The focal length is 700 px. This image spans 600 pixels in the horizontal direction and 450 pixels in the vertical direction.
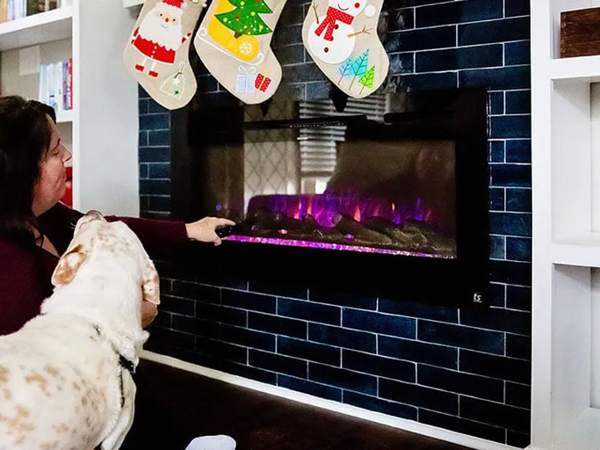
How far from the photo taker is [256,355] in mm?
2663

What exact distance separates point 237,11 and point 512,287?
4.21 ft

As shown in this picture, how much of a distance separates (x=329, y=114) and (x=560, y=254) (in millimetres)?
918

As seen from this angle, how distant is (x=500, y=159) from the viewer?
206 cm

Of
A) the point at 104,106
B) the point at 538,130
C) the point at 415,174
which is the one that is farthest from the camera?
the point at 104,106

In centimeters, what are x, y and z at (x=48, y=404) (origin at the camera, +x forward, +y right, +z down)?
(114, -42, 30)

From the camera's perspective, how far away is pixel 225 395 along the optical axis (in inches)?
101

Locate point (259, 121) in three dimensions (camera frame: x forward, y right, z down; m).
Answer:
(2.61, -0.15, -0.39)

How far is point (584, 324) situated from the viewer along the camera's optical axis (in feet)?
6.92

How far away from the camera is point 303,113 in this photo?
2482mm

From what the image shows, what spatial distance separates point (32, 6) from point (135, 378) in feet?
6.94

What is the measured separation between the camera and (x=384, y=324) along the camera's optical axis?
2.33m

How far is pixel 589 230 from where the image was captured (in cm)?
211

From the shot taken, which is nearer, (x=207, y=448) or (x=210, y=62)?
(x=207, y=448)

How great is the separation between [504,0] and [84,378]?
1.57 metres

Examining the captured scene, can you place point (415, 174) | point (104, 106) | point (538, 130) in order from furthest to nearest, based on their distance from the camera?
point (104, 106), point (415, 174), point (538, 130)

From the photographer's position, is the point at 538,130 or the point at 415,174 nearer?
the point at 538,130

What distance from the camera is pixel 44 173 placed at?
1607 millimetres

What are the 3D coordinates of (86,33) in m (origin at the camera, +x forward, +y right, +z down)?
(2.77, -0.86, -0.77)

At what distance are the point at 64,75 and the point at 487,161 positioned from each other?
1.86m

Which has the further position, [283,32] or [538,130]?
[283,32]

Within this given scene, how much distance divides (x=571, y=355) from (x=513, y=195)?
0.48m

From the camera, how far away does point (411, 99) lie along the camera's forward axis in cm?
220
